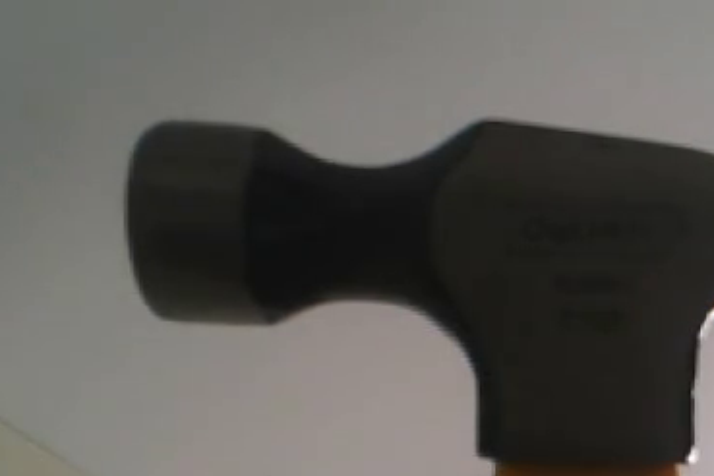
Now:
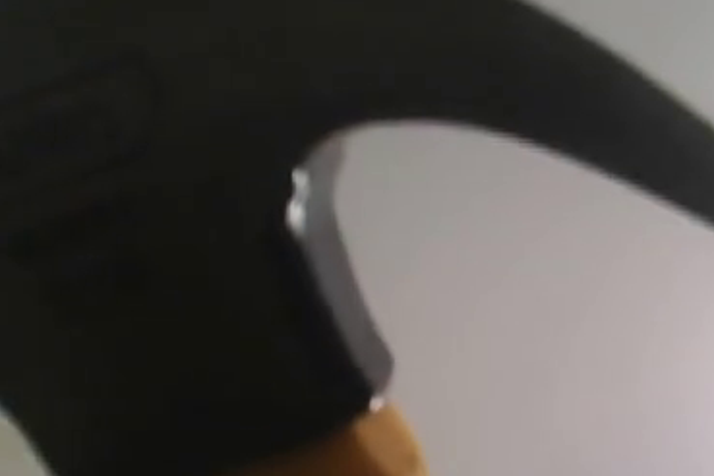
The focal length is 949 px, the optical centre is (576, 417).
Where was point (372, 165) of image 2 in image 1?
hidden
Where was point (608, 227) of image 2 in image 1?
hidden
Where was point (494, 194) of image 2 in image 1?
hidden
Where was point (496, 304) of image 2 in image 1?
hidden
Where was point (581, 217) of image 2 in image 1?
hidden
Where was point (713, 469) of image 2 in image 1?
out of view
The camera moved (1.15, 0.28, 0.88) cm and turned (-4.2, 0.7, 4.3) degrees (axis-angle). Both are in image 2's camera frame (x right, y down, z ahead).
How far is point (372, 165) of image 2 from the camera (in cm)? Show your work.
Same point in image 1: hidden, so can't triangulate
Depth by eye ≈ 55.2 cm
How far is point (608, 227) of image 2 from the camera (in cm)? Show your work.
Same point in image 1: hidden, so can't triangulate
Depth by eye ≈ 68.4 cm
